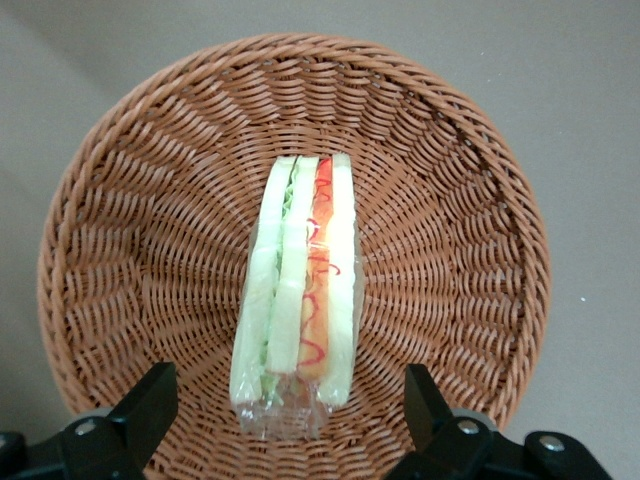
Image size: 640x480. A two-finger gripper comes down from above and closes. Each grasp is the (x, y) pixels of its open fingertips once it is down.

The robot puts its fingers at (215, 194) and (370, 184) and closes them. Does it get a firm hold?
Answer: No

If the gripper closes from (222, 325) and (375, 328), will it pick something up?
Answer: Yes

